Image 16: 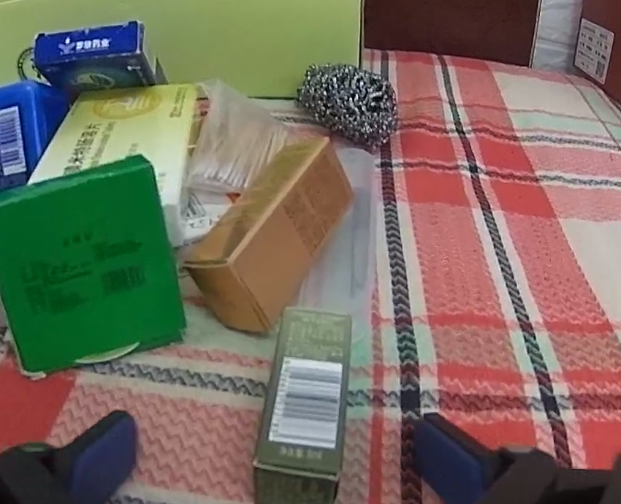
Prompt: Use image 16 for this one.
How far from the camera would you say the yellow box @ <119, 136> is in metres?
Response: 0.228 metres

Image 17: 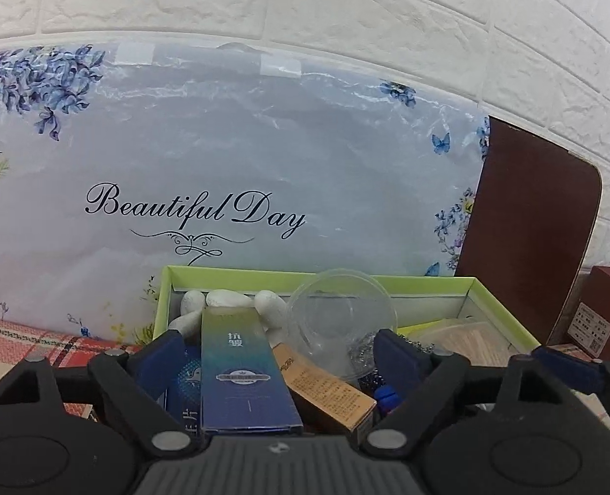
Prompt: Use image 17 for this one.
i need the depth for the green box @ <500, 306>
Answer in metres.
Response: 0.286 metres

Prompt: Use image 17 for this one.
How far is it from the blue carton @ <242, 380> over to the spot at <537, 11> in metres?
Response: 0.419 metres

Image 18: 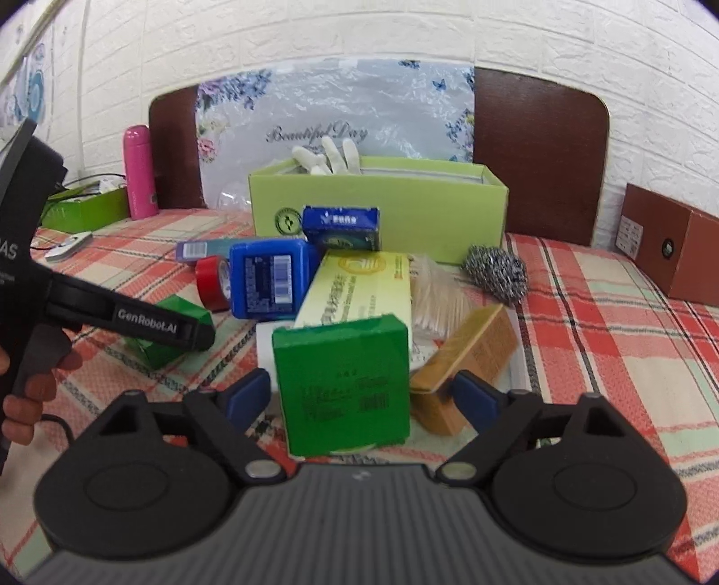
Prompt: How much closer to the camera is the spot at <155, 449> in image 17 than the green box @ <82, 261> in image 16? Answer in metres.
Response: 0.109 metres

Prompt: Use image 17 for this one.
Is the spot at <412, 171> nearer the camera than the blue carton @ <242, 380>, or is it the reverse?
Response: the blue carton @ <242, 380>

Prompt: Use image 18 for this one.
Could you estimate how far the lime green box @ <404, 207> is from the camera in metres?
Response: 0.323 metres

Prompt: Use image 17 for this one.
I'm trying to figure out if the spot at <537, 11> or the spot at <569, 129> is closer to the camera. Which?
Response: the spot at <537, 11>

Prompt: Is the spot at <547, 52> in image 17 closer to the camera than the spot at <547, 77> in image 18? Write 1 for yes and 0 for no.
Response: 1

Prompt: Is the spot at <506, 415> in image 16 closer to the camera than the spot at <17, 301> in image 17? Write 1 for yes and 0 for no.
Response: 1

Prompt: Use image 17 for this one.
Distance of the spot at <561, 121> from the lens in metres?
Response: 0.312 metres

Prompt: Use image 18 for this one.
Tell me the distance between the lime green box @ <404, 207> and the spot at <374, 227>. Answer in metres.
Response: 0.111 metres

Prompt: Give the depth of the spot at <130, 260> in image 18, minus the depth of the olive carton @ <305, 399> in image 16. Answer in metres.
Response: 0.218 metres

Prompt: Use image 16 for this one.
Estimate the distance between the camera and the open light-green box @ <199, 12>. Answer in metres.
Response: 0.324 metres

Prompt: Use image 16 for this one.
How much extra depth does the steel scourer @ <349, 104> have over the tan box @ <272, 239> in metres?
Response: 0.114 metres

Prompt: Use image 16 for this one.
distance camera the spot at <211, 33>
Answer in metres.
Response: 0.334 metres

